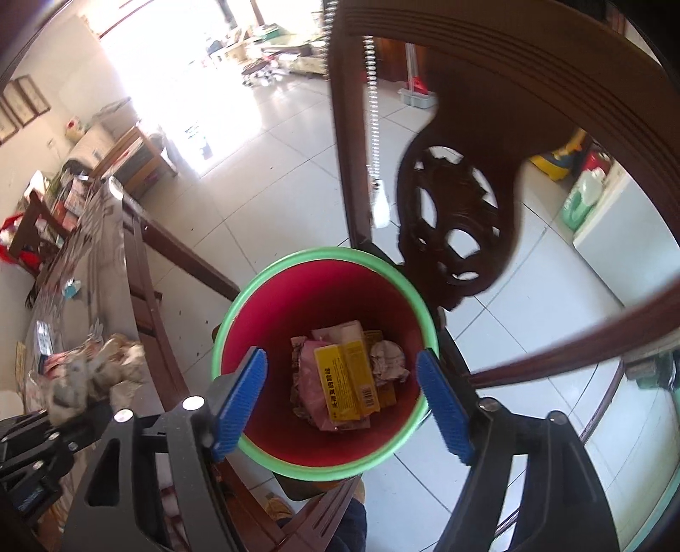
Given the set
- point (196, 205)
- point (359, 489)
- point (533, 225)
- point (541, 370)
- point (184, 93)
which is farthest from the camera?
point (184, 93)

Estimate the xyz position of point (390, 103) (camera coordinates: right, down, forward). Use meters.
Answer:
(0.353, -1.279, 1.479)

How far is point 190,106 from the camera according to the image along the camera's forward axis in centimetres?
239.7

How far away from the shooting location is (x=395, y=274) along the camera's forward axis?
0.870 ft

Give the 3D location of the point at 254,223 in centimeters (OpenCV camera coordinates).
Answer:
(-43.1, -31.5, 124.4)

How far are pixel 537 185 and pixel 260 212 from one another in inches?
59.25

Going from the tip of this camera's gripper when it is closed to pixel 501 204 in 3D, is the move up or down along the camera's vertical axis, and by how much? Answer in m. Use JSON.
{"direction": "up", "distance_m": 0.104}

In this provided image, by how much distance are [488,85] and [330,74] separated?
199 mm

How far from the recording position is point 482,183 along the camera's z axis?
196 millimetres

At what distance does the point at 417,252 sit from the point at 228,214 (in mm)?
1274

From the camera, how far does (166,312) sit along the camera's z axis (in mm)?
1158

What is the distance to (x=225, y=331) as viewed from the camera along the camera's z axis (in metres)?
0.288

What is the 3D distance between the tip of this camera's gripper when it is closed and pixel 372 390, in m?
0.250

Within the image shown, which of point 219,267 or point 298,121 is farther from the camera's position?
point 298,121

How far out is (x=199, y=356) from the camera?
1024 millimetres

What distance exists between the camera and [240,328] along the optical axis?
0.304 m

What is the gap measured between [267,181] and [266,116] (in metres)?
0.873

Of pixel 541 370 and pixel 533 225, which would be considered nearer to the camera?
pixel 541 370

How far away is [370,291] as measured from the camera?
321 millimetres

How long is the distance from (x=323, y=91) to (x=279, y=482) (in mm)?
2405

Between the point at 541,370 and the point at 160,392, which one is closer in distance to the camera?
the point at 541,370

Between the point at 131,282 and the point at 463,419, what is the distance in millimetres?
487

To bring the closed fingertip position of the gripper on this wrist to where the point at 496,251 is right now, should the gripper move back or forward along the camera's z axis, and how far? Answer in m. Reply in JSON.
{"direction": "forward", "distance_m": 0.079}

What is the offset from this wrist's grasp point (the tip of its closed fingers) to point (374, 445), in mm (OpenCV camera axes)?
(34, 130, 107)

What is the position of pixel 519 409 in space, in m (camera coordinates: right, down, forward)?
(0.652, 0.449, 0.704)

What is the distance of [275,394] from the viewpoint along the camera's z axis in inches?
14.77

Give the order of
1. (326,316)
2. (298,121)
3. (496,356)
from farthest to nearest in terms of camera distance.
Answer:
(298,121), (496,356), (326,316)
